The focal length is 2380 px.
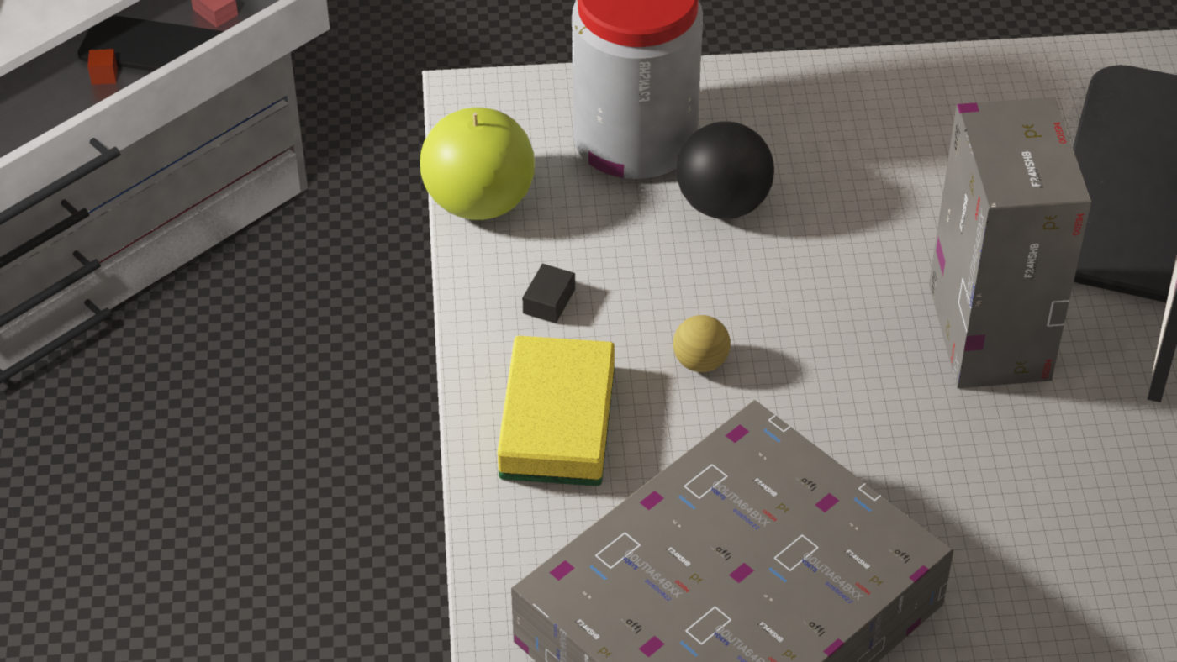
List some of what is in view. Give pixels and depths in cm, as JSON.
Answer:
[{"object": "block", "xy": [549, 293], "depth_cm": 157.1}]

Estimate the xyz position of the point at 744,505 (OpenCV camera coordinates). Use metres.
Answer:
(0.092, 0.103, 1.405)

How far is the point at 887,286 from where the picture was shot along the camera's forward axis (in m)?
1.60

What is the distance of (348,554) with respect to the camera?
258.5cm

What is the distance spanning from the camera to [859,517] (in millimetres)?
1399

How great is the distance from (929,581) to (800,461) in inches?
4.20

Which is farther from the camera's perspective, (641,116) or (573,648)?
(641,116)

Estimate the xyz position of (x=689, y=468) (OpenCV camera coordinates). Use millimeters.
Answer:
(61, 82, 1424)

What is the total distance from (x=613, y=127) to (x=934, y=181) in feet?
0.76

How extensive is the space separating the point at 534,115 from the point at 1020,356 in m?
0.41

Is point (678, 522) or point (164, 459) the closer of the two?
point (678, 522)

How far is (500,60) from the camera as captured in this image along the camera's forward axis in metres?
3.12

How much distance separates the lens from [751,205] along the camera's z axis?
1.61 m

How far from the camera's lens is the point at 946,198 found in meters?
1.53

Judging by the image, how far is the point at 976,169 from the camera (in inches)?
56.61

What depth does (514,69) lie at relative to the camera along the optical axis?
174.3cm

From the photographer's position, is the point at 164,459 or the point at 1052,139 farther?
the point at 164,459

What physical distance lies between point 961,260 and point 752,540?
242 mm
